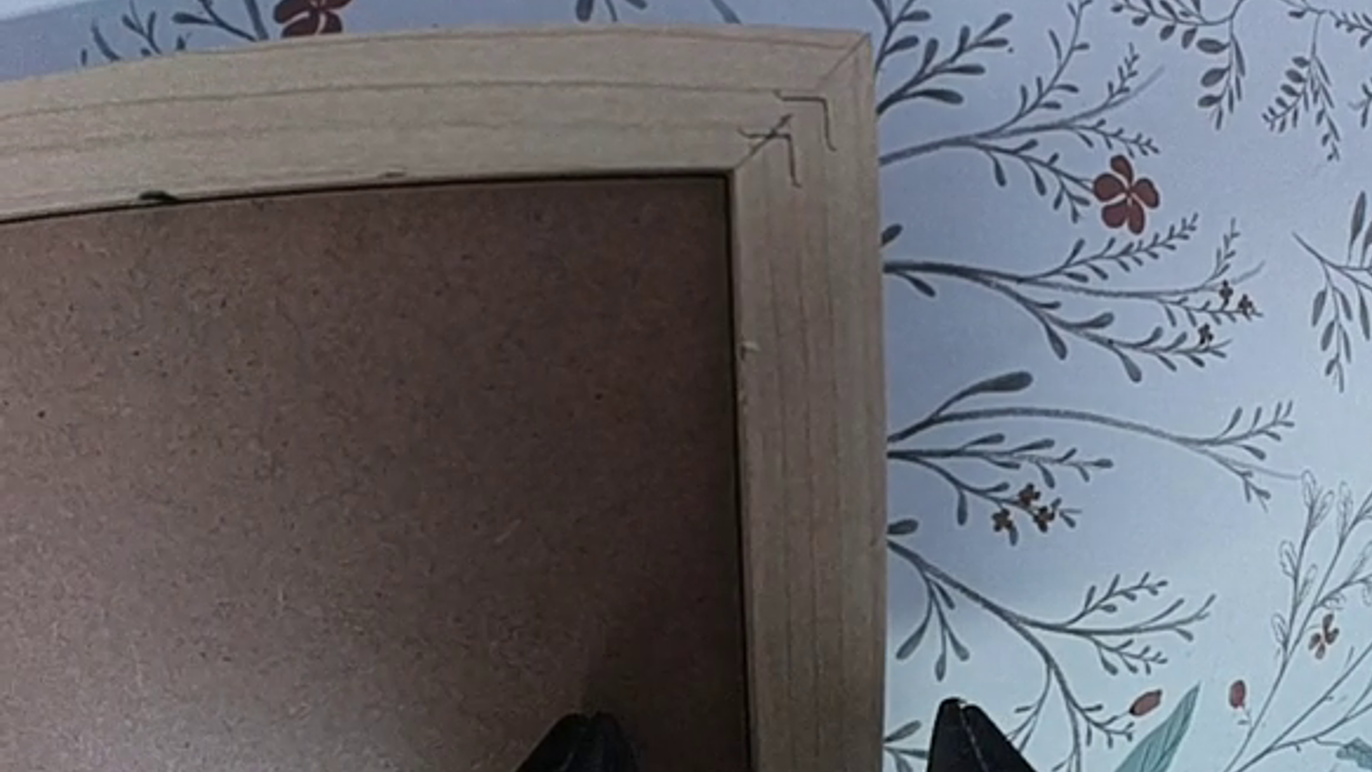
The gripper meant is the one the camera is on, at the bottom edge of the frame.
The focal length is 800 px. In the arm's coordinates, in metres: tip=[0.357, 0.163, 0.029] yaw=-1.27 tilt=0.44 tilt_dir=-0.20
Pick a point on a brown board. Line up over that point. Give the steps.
Brown board: pixel (368, 467)
Going straight down, the gripper lands at: (767, 750)
Error right in the image ~ -0.045 m
Error up in the image ~ 0.039 m
Image right, in the arm's axes = (cos(yaw), sin(yaw)) = (cos(-1.27), sin(-1.27)) = (0.296, -0.955)
Image up, in the arm's axes = (-sin(yaw), cos(yaw)) = (0.955, 0.296)
Move = error right * image right + error up * image up = -0.045 * (0.296, -0.955) + 0.039 * (0.955, 0.296) = (0.024, 0.055) m
Goal = tip + move = (0.357, 0.163) + (0.024, 0.055) = (0.381, 0.218) m
Distance to move = sqrt(0.024**2 + 0.055**2) = 0.060 m
Already lined up (within 0.02 m)? 0.060 >= 0.02, so no
